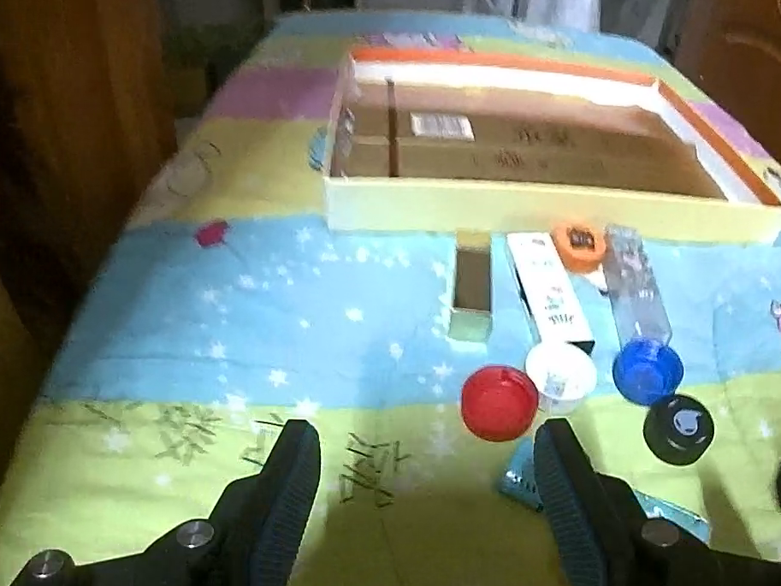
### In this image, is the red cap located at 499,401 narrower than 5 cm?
Yes.

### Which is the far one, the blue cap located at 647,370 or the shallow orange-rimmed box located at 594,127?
shallow orange-rimmed box

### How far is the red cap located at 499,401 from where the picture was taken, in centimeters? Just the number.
19.7

